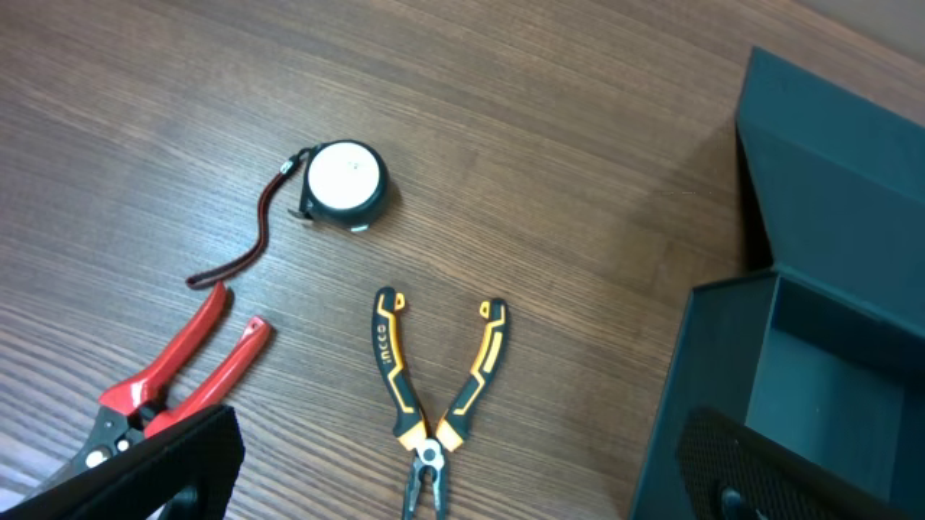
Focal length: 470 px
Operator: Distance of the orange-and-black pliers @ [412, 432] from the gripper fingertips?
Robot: 210 millimeters
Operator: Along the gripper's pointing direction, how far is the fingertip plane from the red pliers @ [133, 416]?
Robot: 135 millimeters
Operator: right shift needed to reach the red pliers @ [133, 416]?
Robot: No
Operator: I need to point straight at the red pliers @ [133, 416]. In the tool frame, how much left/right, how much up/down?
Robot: Left by 195 millimeters and down by 131 millimeters
